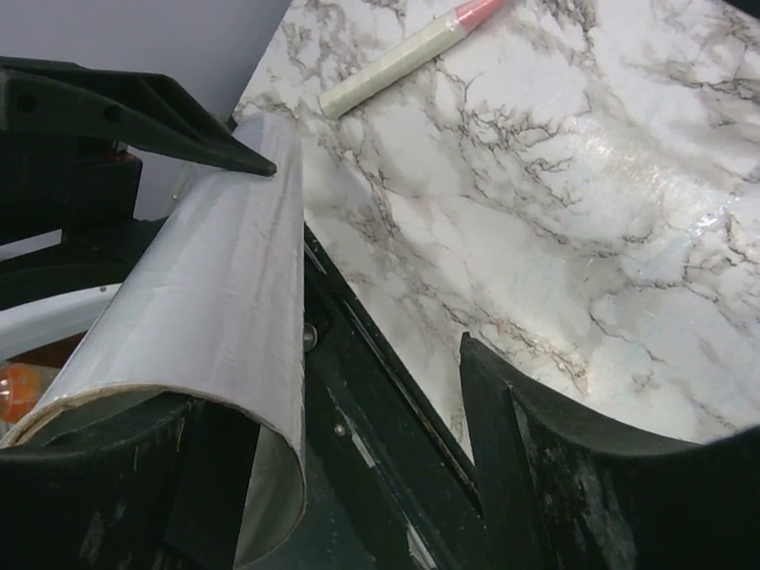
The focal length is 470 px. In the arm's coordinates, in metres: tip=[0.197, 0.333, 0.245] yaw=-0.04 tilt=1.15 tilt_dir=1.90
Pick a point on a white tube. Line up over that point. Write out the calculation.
White tube: pixel (444, 32)
Going straight down, the gripper lands at: (578, 352)
Error right in the picture ≈ -0.082 m
Error up in the picture ≈ 0.269 m
Picture right, in the arm's axes = (cos(yaw), sin(yaw)) = (cos(-0.04), sin(-0.04)) = (0.999, -0.040)
Picture up, in the arm's axes = (-sin(yaw), cos(yaw)) = (0.040, 0.999)
Move = error right × picture right + error up × picture up = -0.082 × (0.999, -0.040) + 0.269 × (0.040, 0.999) = (-0.071, 0.272) m
New position = tip + move = (0.197, 0.333) + (-0.071, 0.272) = (0.126, 0.605) m
Length of the move = √((-0.071)² + 0.272²) = 0.281 m
Lined up before the move (within 0.02 m)? 0.281 ≥ 0.02, so no
